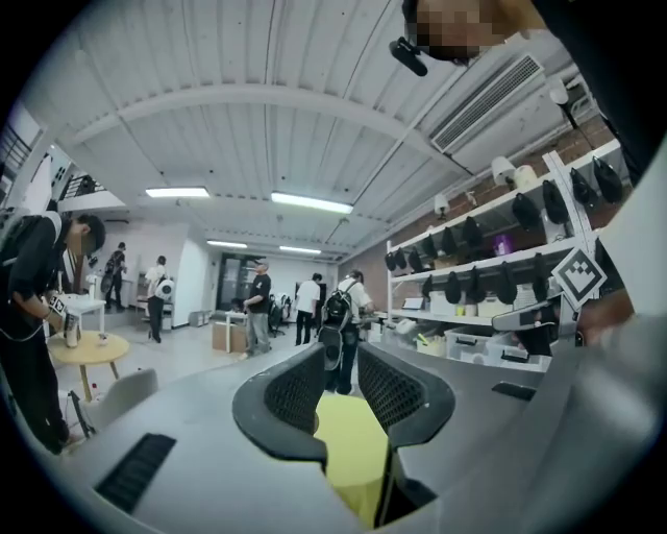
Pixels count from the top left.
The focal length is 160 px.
**What's the range from the camera to point (x=340, y=405)?
[A] 1.9 feet
[B] 0.9 feet
[C] 4.0 feet**
[A]

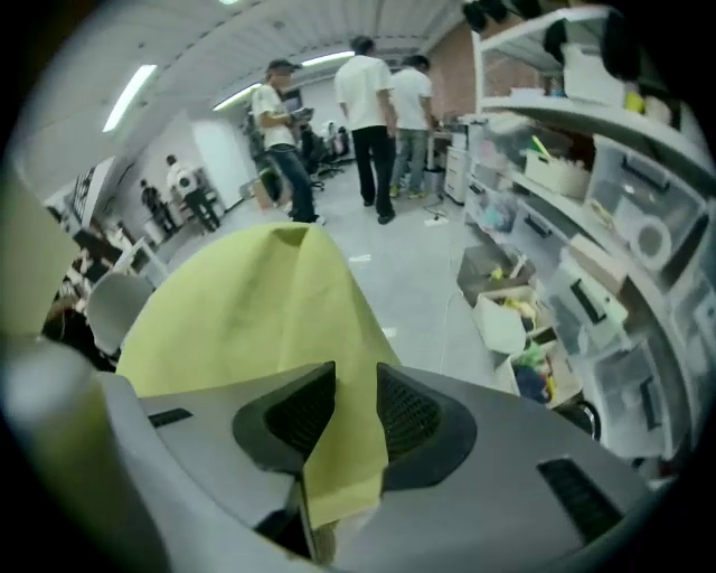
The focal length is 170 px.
**What's the range from the camera to point (x=427, y=213)?
[A] 2.3 feet
[B] 5.1 feet**
[B]

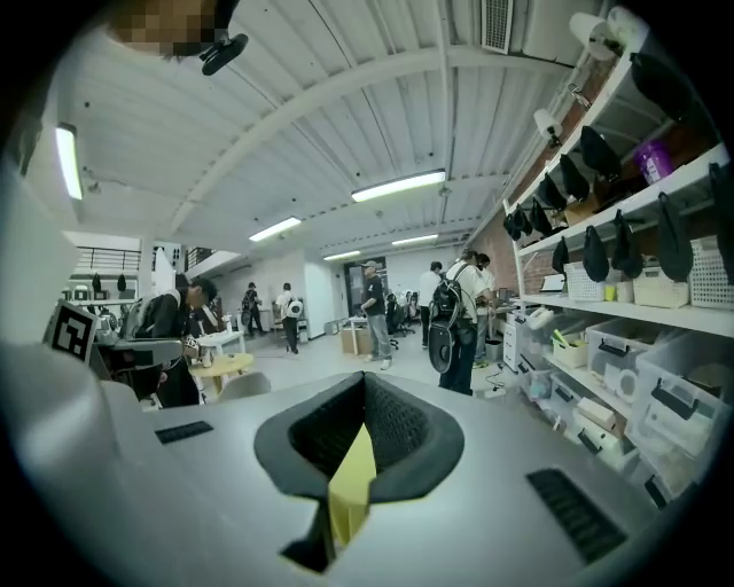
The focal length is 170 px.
**What's the range from the camera to point (x=490, y=338)?
[A] 2.6 feet
[B] 4.5 feet
[C] 7.9 feet**
[C]

